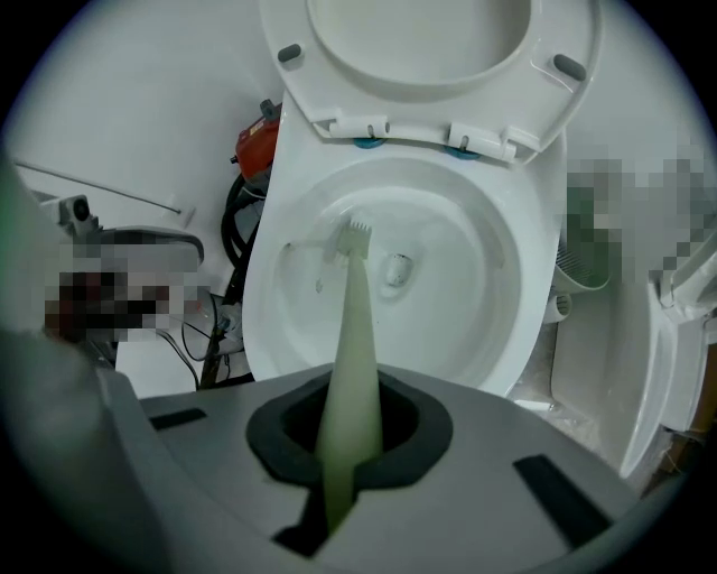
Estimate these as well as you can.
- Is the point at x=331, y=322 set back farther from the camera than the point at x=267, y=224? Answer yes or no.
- yes
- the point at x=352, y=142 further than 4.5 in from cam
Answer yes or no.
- yes
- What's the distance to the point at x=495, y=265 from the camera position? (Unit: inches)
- approximately 7.7 in
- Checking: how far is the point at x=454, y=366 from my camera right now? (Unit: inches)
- approximately 7.4 in
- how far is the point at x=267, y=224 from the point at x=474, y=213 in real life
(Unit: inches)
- approximately 12.1 in
